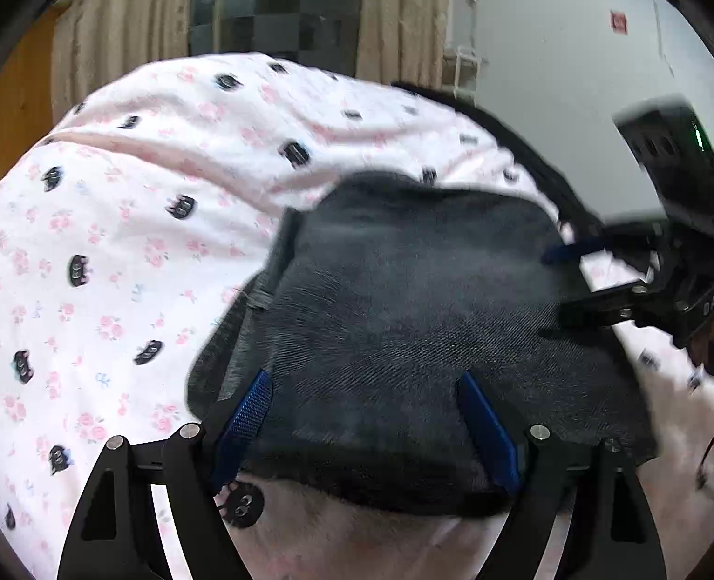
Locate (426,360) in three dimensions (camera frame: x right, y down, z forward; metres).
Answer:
(0.028, 0.029, 0.112)

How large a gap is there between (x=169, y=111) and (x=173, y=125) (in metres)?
0.022

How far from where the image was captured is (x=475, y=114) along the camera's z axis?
16.70 inches

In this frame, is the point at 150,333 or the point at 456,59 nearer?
the point at 150,333

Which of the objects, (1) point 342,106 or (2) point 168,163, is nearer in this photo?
(2) point 168,163

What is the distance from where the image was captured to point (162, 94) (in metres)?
0.196

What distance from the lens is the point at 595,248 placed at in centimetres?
12.5

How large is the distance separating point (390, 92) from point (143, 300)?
1.600 ft

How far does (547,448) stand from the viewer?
0.056 meters

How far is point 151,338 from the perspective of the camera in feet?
0.639

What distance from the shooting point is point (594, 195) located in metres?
0.883

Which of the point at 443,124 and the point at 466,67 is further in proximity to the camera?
the point at 466,67

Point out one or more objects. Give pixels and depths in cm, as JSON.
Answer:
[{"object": "bed", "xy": [127, 225], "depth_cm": 19.7}]

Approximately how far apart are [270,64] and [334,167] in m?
0.186

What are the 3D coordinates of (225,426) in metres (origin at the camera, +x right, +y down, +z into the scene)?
(-0.038, 0.039, 0.070)

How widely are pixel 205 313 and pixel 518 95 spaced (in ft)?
5.492

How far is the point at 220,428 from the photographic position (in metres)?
0.069

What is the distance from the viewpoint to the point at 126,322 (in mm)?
190
